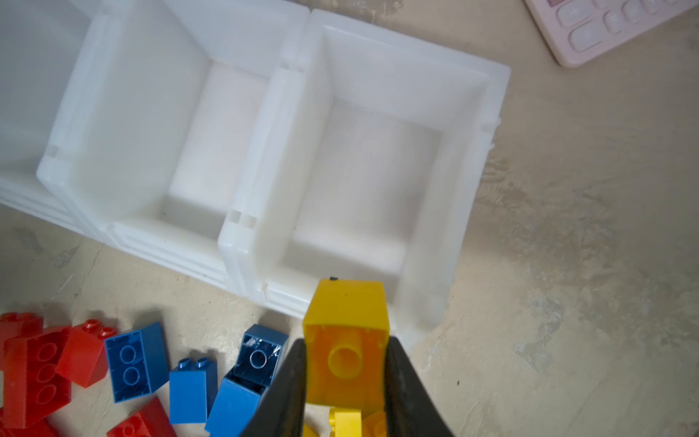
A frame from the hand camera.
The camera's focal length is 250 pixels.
does pixel (475, 255) sit further than 10 inches away from the lens
(yes/no) No
Tell me the distance between the camera and pixel (127, 231). Report lengths in inches. ~7.1 inches
What's the depth of pixel (181, 190) in this frame, in inches? ~8.7 inches
From where this photo was taken, how far away is pixel (177, 223), in inches? ~8.7 inches
Estimate the real-world distance between pixel (592, 355) and pixel (465, 359). Report lengths in inches. ~4.0 inches
Which is farther from the spot the photo was taken from, pixel (592, 355) or pixel (350, 44)? Pixel (592, 355)
Pixel (465, 359) — depth, in inches? ~8.1 inches
